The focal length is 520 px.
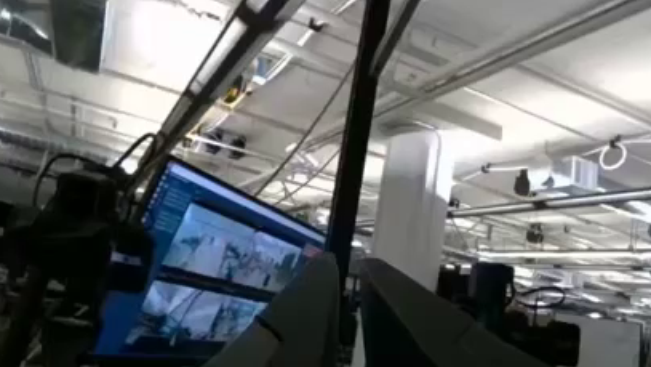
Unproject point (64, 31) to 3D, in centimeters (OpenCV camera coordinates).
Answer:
(-114.3, -66.5, 220.8)

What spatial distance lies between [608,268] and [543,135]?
2.006 meters

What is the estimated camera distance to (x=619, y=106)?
2209 millimetres

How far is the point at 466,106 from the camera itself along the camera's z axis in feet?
8.134

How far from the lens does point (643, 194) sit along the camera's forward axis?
2759mm

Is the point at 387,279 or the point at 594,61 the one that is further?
the point at 594,61

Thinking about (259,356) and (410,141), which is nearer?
(259,356)

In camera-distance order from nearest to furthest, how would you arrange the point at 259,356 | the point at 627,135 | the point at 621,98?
the point at 259,356 → the point at 621,98 → the point at 627,135

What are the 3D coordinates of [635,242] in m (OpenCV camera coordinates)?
(2.209, 0.424, 3.771)

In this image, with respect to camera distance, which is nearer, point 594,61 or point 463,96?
point 594,61

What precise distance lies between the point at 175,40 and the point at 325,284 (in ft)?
8.210

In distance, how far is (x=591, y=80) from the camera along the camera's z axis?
208.9 cm

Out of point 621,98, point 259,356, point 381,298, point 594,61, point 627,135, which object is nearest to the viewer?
point 259,356

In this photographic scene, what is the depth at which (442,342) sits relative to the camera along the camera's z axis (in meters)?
0.069

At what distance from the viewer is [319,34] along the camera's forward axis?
2.255m

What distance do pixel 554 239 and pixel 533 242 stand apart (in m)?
0.163

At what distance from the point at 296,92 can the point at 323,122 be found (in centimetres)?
30.8

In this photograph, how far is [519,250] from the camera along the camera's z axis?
398.8 centimetres

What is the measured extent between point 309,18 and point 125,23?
88.3 centimetres

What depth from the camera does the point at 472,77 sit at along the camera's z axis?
2.052 metres

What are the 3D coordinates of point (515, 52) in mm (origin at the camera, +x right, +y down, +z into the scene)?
(667, -462, 1853)

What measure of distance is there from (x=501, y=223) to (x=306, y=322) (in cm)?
413.9

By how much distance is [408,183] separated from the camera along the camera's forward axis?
2.210 meters
